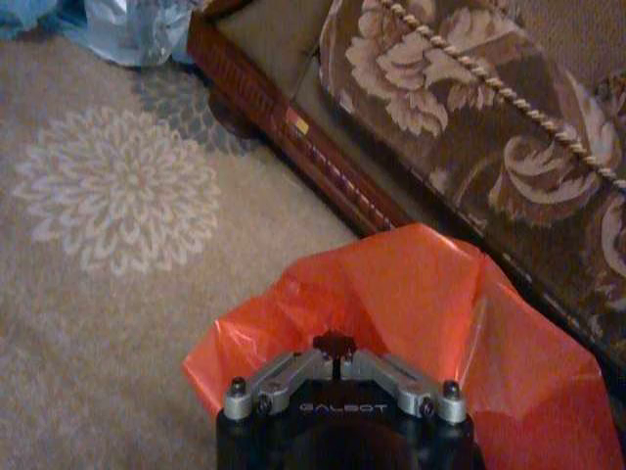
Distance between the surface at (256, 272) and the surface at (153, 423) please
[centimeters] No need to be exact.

Somewhere around 27 centimeters.

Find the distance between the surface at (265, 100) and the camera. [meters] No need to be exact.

The camera is 0.71 meters from the surface at (265, 100).

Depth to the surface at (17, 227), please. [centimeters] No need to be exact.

47 centimeters or so.

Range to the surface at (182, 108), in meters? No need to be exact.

0.76 meters from the camera.

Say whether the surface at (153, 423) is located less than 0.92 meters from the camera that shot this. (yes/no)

yes

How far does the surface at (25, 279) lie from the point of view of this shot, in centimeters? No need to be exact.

44 centimeters or so.

